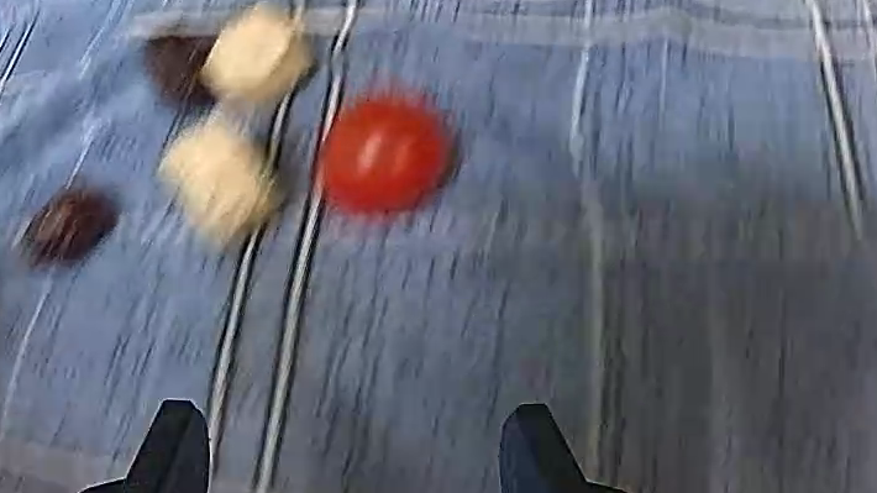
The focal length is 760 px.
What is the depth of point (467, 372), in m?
0.162
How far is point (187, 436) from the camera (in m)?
0.107
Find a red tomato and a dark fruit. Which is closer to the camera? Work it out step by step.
Red tomato: at (384, 153), depth: about 17.1 cm
Dark fruit: at (75, 220), depth: about 20.8 cm
Compare the depths: 17.1 < 20.8
Answer: red tomato
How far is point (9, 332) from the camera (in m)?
0.212
